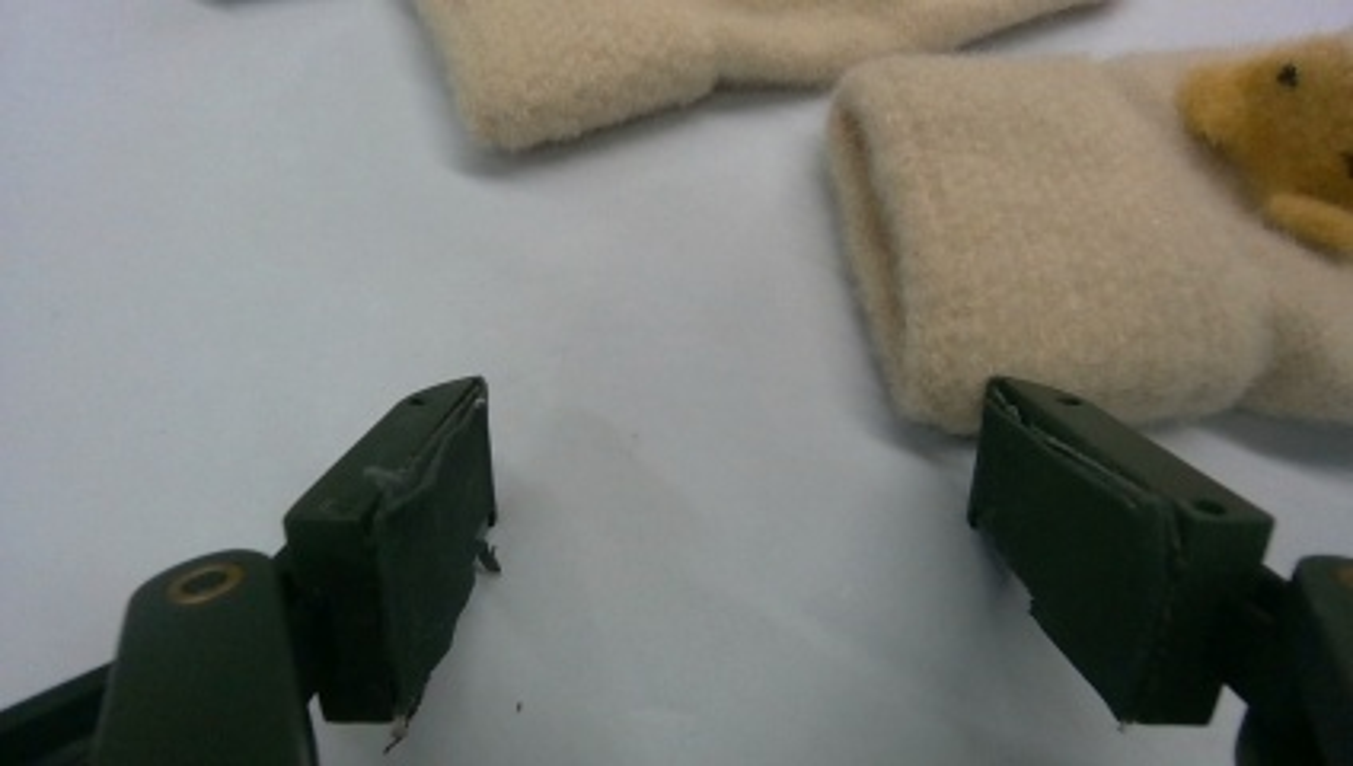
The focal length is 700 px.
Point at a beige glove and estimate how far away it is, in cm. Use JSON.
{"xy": [1054, 272], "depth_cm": 9.9}
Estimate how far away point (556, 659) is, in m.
0.094
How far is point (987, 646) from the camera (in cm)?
9.6
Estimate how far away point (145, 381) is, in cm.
11.6
